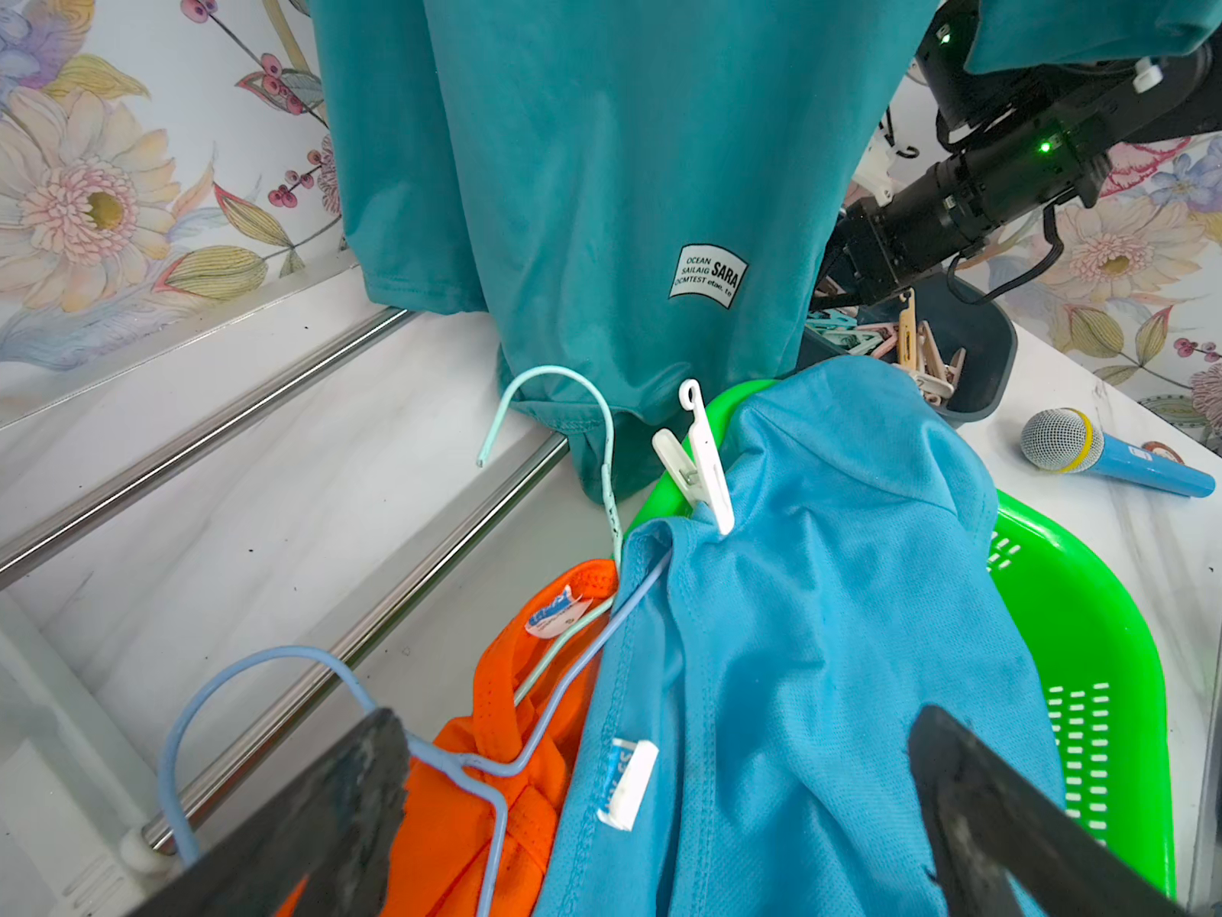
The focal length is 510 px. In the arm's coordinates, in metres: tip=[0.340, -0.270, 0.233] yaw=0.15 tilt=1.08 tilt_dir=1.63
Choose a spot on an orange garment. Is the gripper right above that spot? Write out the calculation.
Orange garment: pixel (440, 848)
Where the gripper would land: (609, 779)
Gap right in the image ≈ -0.052 m
Gap up in the image ≈ -0.018 m
Image right, in the arm's axes = (cos(yaw), sin(yaw)) = (cos(0.15), sin(0.15)) = (0.989, 0.149)
Image up, in the arm's axes = (-sin(yaw), cos(yaw)) = (-0.149, 0.989)
Move = gap right × image right + gap up × image up = -0.052 × (0.989, 0.149) + (-0.018) × (-0.149, 0.989) = (-0.049, -0.026) m
Goal = tip + move = (0.340, -0.270) + (-0.049, -0.026) = (0.291, -0.296) m
Distance to move = √((-0.049)² + (-0.026)²) = 0.055 m
Lined up (within 0.02 m)? 0.055 ≥ 0.02, so no
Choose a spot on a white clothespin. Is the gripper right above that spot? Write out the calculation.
White clothespin: pixel (699, 479)
Where the gripper would land: (609, 779)
Gap right in the image ≈ 0.038 m
Gap up in the image ≈ 0.116 m
Image right, in the arm's axes = (cos(yaw), sin(yaw)) = (cos(0.15), sin(0.15)) = (0.989, 0.149)
Image up, in the arm's axes = (-sin(yaw), cos(yaw)) = (-0.149, 0.989)
Move = gap right × image right + gap up × image up = 0.038 × (0.989, 0.149) + 0.116 × (-0.149, 0.989) = (0.020, 0.120) m
Goal = tip + move = (0.340, -0.270) + (0.020, 0.120) = (0.360, -0.150) m
Distance to move = √(0.020² + 0.120²) = 0.122 m
Lined up (within 0.02 m)? 0.122 ≥ 0.02, so no
